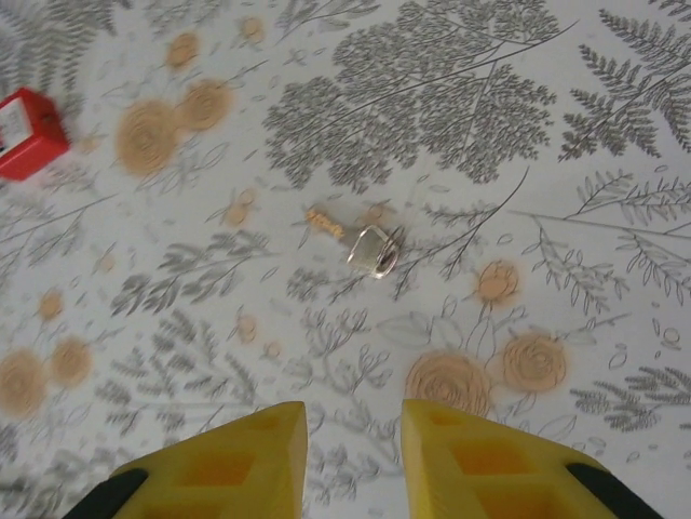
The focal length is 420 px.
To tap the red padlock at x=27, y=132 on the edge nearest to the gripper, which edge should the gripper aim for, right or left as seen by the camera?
right
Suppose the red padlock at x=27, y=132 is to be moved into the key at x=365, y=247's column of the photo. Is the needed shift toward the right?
yes
